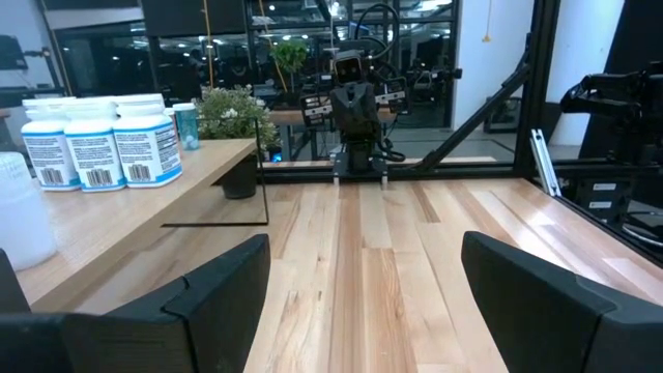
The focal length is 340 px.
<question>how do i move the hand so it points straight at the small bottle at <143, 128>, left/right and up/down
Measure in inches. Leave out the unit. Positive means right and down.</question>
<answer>(-7.0, -0.2)</answer>
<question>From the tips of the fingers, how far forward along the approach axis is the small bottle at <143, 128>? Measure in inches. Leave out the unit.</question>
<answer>7.7</answer>
